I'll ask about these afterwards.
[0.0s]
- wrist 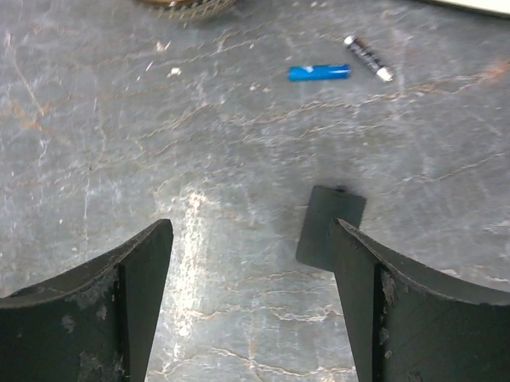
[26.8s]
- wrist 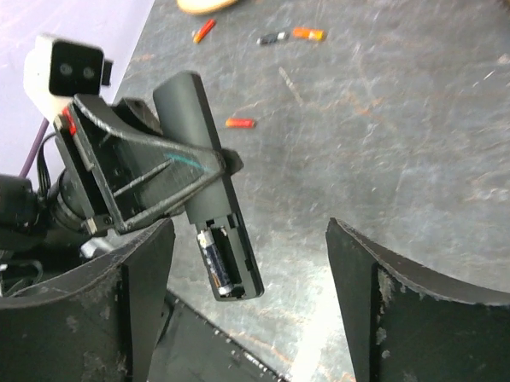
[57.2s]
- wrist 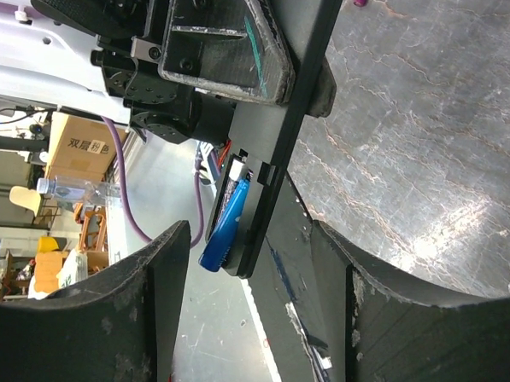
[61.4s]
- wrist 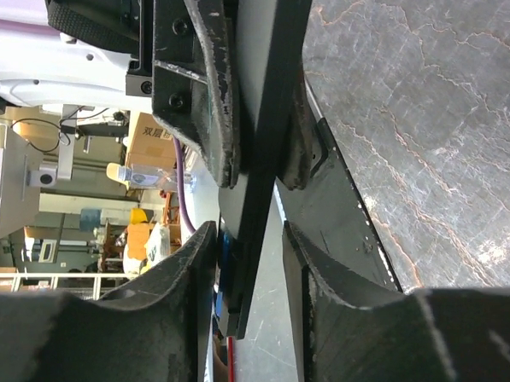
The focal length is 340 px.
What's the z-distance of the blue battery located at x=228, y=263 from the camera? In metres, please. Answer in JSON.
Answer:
{"result_m": 0.119}
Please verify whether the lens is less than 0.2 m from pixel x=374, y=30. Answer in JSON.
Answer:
{"result": false}
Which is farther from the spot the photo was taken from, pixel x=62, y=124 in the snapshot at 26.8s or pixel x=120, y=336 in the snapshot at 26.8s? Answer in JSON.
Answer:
{"result": "pixel x=62, y=124 in the snapshot at 26.8s"}
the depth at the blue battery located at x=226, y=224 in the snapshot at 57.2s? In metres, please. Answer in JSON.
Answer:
{"result_m": 0.143}
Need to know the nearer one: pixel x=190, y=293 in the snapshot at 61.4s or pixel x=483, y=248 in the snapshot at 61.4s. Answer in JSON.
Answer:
{"result": "pixel x=190, y=293 in the snapshot at 61.4s"}
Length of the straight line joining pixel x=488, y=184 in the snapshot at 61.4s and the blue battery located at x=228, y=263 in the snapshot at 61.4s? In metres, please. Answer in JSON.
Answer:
{"result_m": 0.191}
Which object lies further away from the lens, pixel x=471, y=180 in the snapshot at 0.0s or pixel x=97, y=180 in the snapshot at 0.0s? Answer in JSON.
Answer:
{"result": "pixel x=97, y=180 in the snapshot at 0.0s"}
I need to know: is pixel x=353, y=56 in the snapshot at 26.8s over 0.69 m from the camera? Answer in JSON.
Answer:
{"result": false}
